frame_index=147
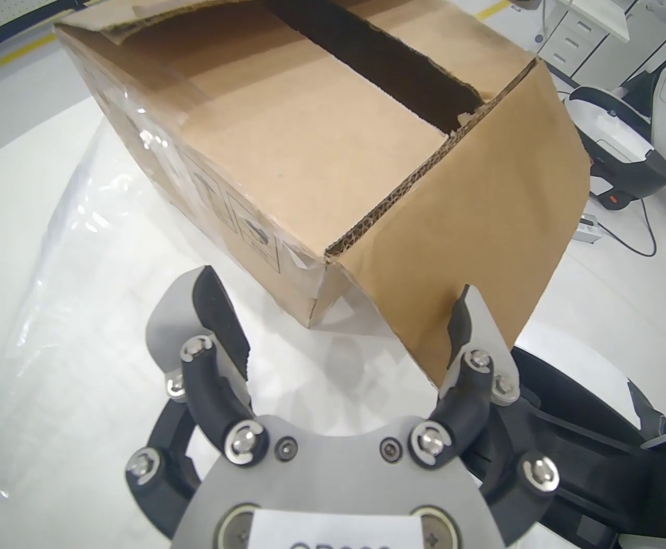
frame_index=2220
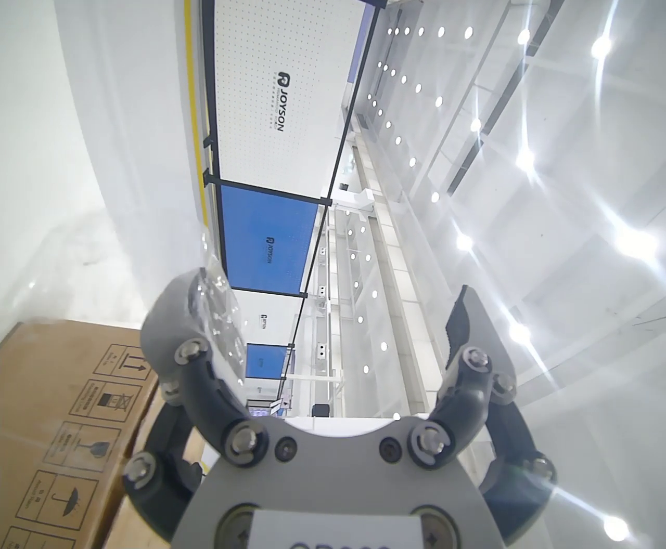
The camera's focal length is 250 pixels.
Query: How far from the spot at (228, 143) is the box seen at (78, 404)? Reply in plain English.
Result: The Euclidean distance from the box seen at (78, 404) to the spot at (228, 143) measures 233.3 centimeters.
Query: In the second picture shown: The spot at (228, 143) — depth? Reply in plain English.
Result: The distance between the camera and the spot at (228, 143) comes out to 205.2 centimeters.
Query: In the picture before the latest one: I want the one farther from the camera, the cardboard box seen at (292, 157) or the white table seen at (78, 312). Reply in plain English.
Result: Ranking the cardboard box seen at (292, 157) and the white table seen at (78, 312) by depth, the farther comes out as the white table.
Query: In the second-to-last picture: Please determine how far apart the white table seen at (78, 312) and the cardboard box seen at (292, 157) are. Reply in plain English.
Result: The vector from the white table seen at (78, 312) to the cardboard box seen at (292, 157) has a length of 26.0 centimeters.
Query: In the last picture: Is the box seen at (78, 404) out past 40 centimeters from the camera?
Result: No.
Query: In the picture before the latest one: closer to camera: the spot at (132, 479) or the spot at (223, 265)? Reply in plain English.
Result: Between the spot at (132, 479) and the spot at (223, 265), the lens is nearest to the spot at (132, 479).
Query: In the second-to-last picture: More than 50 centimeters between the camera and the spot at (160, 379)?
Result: No.
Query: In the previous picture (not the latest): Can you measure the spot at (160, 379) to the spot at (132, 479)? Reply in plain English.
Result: As the crow flies, the spot at (160, 379) to the spot at (132, 479) is 18.8 centimeters.
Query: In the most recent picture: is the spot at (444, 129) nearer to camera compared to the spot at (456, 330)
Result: No.
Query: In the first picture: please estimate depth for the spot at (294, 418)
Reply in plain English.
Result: Measured from the camera, the spot at (294, 418) is 21.7 centimeters away.
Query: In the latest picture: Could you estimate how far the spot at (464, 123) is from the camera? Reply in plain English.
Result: Relative to the camera, the spot at (464, 123) sits at a depth of 560.9 centimeters.
